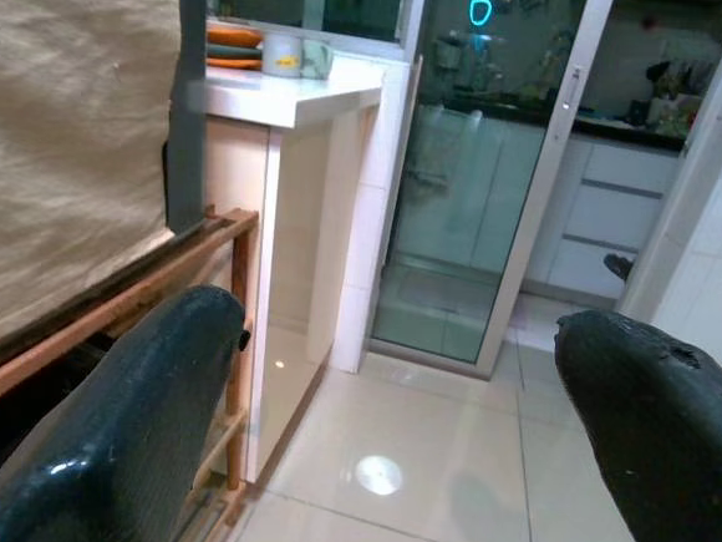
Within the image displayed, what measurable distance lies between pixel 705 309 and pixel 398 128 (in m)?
0.796

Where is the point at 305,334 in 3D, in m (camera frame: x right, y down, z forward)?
(-0.114, 0.131, 1.031)

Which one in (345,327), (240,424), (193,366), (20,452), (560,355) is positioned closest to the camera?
(20,452)

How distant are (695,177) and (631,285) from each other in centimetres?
30.2

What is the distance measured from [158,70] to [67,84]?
98 mm

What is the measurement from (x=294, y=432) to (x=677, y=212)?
1.024 m

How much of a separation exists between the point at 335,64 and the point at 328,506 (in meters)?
0.939

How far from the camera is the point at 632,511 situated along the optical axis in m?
0.080

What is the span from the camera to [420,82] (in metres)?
1.250

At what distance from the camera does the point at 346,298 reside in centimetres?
129.2

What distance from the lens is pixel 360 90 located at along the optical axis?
0.943 meters

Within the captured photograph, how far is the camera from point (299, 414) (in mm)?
1205

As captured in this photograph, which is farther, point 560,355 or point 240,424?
point 240,424

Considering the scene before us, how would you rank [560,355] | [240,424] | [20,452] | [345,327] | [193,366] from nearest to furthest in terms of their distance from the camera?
[20,452] < [193,366] < [560,355] < [240,424] < [345,327]

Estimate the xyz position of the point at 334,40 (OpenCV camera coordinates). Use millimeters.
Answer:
(-60, -517, 1125)

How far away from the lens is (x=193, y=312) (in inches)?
3.33

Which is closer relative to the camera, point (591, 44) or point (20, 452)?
point (20, 452)

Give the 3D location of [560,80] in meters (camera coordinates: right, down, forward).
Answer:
(0.468, -0.447, 1.176)

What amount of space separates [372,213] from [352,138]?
22.2 centimetres

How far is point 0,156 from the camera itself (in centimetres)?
31.7

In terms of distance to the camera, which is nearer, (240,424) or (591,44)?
(240,424)

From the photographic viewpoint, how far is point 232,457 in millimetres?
871

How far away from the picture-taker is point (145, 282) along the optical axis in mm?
488
